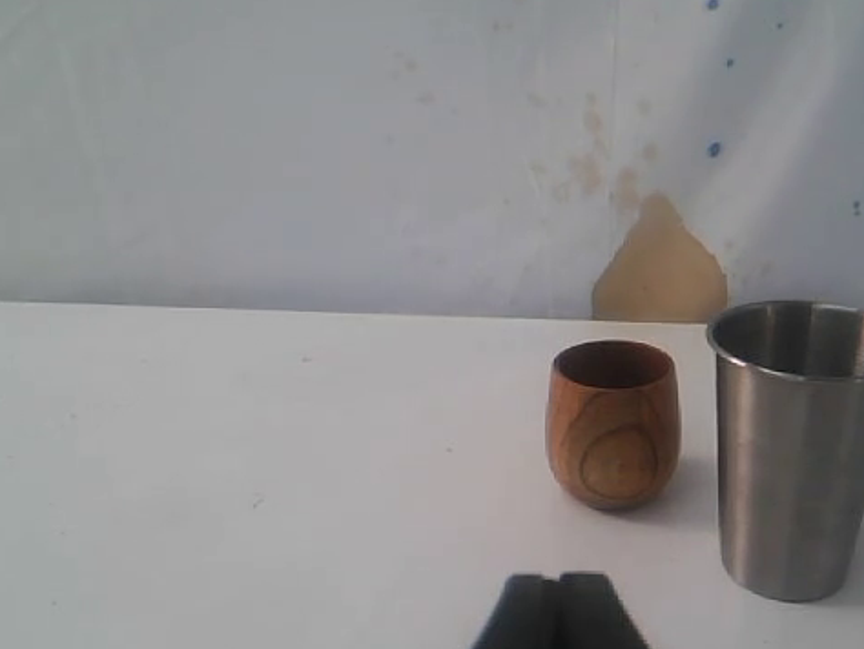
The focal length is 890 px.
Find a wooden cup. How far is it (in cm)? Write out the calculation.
Position in the image: (611, 429)
Edges: (613, 341), (613, 509)
Apparent span = 509 - 341 = 168 px
Physical span: about 9.4 cm
Distance from the camera = focal length * physical span / apparent span = 890 * 9.4 / 168 = 49.8 cm
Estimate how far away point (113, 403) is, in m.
0.629
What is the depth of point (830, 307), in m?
0.433
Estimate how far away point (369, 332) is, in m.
0.748
